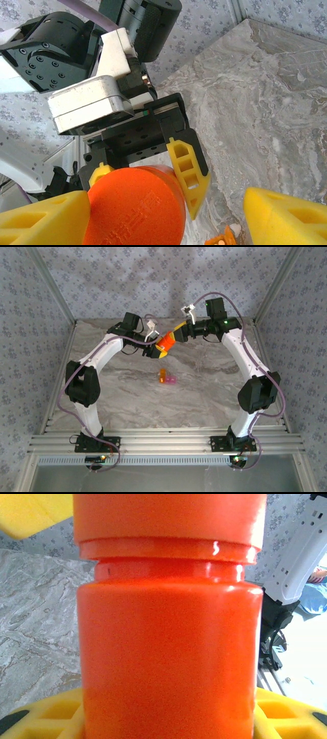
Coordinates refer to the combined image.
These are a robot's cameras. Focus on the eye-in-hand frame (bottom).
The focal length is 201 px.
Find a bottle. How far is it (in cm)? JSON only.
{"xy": [168, 662], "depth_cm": 4.9}
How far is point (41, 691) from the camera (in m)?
0.31
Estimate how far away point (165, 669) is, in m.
0.05
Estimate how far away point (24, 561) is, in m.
0.53
